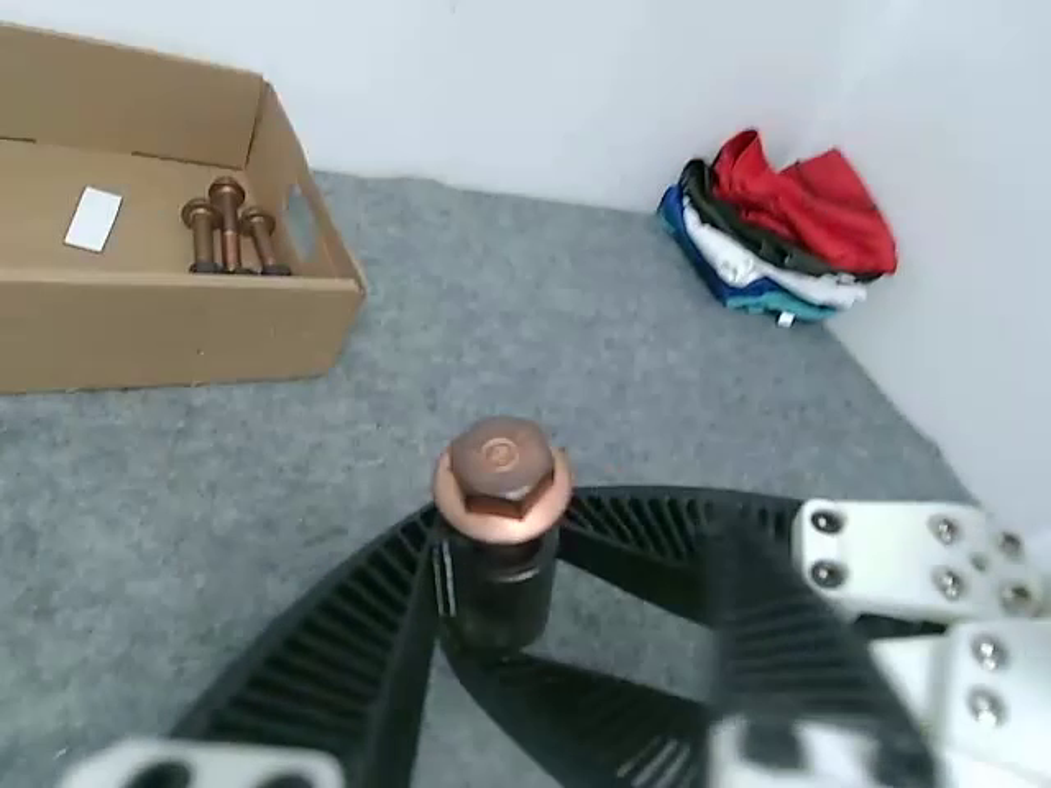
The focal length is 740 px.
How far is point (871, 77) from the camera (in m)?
0.702
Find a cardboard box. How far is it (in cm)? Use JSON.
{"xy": [137, 123], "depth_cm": 42.7}
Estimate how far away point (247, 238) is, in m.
0.438
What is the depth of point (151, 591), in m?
0.287
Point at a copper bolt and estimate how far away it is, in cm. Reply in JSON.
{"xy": [501, 480], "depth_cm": 11.4}
